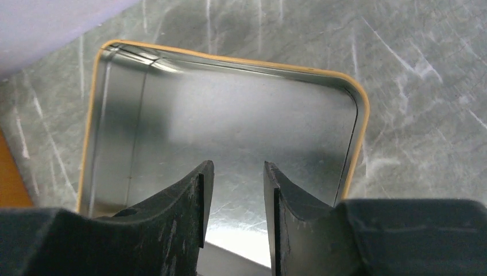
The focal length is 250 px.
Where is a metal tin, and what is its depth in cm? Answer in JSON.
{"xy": [188, 106], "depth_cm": 21.6}
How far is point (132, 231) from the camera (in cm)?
5.0
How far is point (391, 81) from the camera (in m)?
0.171
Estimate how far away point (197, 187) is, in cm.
11.3
